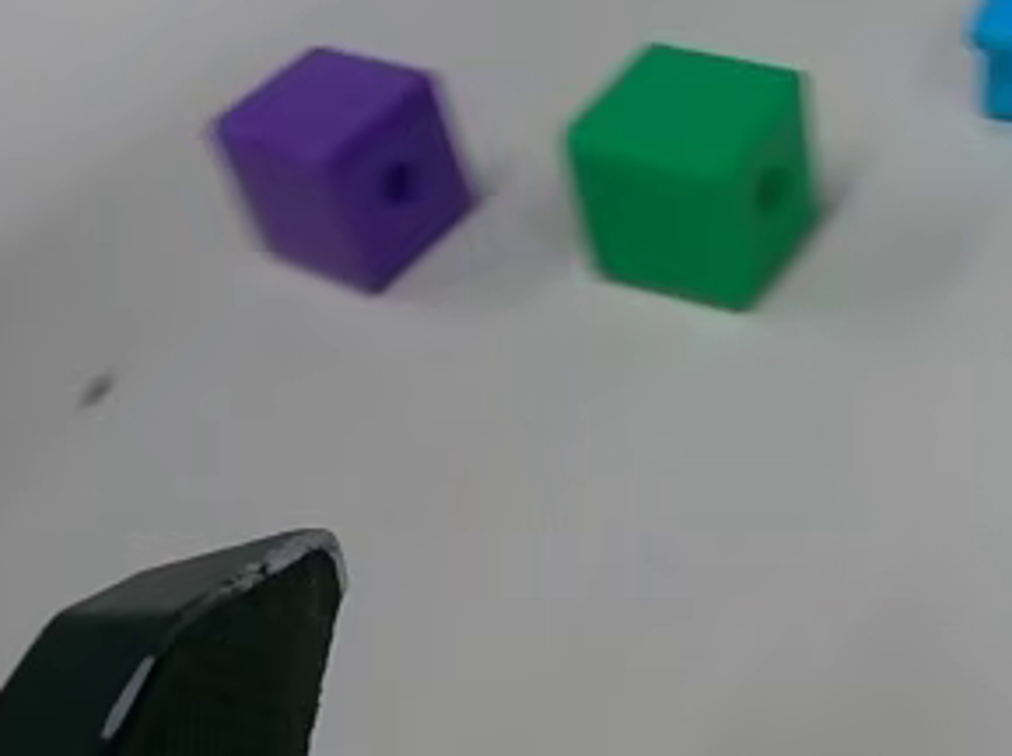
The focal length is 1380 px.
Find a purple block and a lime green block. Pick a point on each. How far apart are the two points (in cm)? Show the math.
Purple block: pixel (341, 145), depth ≈ 21.0 cm
Lime green block: pixel (691, 159), depth ≈ 19.3 cm
Gap in the image plane ≈ 5.4 cm
Depth gap = 21.0 − 19.3 = 1.7 cm
Total distance = √(gap in the image plane² + depth gap²) = √(5.4² + 1.7²) = 5.7 cm
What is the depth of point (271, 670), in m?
0.087
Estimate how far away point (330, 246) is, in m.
0.224
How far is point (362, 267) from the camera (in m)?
0.224
